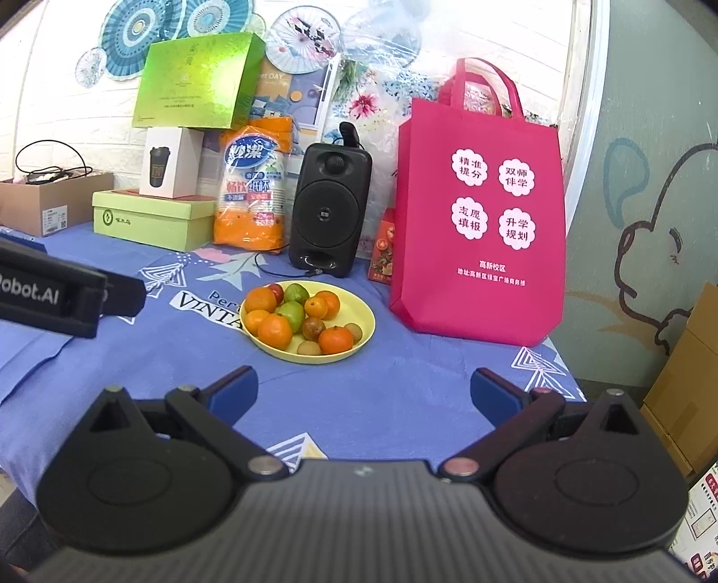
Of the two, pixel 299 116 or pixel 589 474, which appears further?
pixel 299 116

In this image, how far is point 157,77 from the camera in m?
0.515

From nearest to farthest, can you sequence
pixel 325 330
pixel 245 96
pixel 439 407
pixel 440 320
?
1. pixel 439 407
2. pixel 325 330
3. pixel 440 320
4. pixel 245 96

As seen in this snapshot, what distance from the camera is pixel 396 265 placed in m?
0.517

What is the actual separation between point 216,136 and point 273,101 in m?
0.149

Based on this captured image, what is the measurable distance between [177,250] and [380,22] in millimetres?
616

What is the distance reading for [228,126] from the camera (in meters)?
0.545

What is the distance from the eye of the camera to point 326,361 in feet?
1.255

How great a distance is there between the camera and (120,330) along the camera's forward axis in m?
0.330

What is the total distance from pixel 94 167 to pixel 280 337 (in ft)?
2.684

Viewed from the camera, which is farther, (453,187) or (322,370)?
(453,187)

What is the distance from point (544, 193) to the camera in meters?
0.520

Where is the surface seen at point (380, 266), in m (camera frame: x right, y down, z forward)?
(0.034, -0.039, 0.602)

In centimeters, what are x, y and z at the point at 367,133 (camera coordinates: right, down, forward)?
(1.1, -31.3, 62.6)

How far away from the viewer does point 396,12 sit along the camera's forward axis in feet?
1.705

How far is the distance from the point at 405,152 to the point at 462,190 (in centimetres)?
12.0

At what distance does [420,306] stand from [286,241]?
341mm

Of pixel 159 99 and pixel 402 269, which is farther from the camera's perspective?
pixel 159 99

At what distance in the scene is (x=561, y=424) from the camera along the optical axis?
7.3 centimetres

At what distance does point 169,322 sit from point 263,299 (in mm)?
132

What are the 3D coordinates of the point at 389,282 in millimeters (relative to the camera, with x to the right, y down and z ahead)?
(51, -10, 609)

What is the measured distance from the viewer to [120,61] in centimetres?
54.7

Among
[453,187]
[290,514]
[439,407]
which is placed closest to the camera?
[290,514]
